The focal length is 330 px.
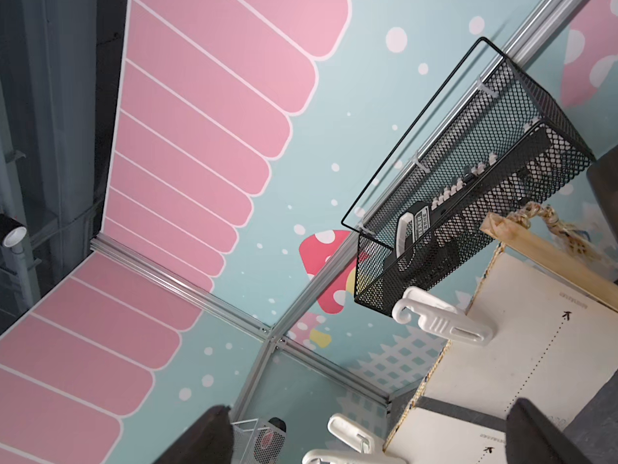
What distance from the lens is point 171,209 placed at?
0.851 m

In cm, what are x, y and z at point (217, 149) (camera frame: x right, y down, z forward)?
(-17.6, -15.3, 71.0)

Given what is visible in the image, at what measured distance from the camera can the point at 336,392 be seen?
1.028 meters

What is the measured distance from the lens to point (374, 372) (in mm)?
1002

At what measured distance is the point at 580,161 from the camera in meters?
0.312

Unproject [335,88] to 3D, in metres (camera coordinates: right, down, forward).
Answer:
(0.049, -0.220, 0.550)

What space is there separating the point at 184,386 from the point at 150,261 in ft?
1.085

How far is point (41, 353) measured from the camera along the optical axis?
815mm

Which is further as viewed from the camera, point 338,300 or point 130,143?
point 338,300

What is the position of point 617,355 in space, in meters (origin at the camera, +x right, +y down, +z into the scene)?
(0.227, 0.085, 0.205)

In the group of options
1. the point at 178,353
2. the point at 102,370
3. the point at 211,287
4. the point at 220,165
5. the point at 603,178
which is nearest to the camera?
the point at 603,178

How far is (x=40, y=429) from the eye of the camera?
0.745 meters

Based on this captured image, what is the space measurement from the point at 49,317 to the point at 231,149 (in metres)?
0.569

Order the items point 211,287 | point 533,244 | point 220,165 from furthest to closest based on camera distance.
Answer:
point 211,287 → point 220,165 → point 533,244

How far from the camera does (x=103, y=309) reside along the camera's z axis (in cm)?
90.8

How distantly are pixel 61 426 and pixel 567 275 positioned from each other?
939mm

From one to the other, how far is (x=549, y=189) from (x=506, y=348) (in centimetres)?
23.3

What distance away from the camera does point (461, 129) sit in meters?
0.464

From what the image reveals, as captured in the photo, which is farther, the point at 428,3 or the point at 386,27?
the point at 386,27

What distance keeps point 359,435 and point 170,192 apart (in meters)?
0.724

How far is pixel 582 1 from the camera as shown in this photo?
0.342 metres

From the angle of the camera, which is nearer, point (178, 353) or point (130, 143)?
point (130, 143)

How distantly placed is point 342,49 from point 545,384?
0.485 meters
